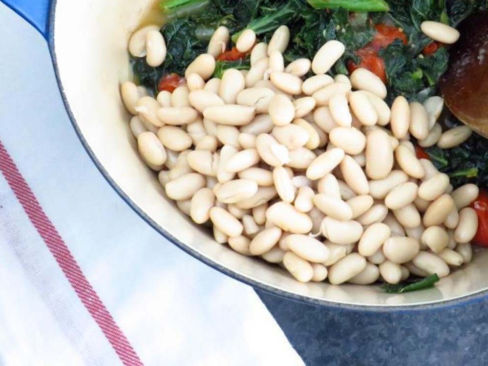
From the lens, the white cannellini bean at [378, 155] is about 0.552 m away.
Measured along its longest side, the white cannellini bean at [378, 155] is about 0.023 m.
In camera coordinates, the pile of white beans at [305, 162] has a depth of 0.548 m.
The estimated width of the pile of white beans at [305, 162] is 0.181 m.
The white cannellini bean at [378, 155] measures 0.012 m across.
